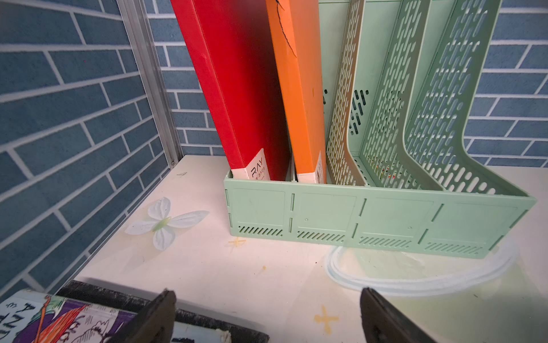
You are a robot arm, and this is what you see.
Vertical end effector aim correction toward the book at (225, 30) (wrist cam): up
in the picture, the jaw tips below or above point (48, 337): above
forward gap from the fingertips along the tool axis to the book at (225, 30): 171 mm
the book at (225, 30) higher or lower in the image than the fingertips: higher
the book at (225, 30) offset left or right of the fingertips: left by 42 mm
